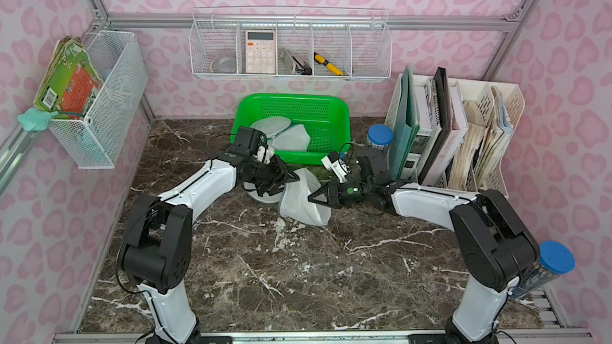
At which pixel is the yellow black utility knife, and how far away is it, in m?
(319, 58), 1.009 m
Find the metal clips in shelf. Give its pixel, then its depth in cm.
(304, 69), 93.0 cm
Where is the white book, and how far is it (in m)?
(448, 153), 0.902 m
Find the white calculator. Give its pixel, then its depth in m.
(261, 54), 0.969 m
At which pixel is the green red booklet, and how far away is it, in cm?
(71, 78), 74.5 cm
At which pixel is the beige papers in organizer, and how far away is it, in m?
(482, 144), 0.887 m
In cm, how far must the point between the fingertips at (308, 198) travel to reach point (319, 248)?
14.5
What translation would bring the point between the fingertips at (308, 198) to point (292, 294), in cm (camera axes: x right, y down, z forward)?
-4.3, 23.3, -5.1
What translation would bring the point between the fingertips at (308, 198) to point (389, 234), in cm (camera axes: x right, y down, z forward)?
23.1, 11.0, 5.0
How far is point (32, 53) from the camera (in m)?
0.726
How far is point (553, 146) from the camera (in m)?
0.888
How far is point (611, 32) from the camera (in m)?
0.719
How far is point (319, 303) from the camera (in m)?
0.824
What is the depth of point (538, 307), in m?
0.826
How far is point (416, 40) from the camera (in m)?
1.041
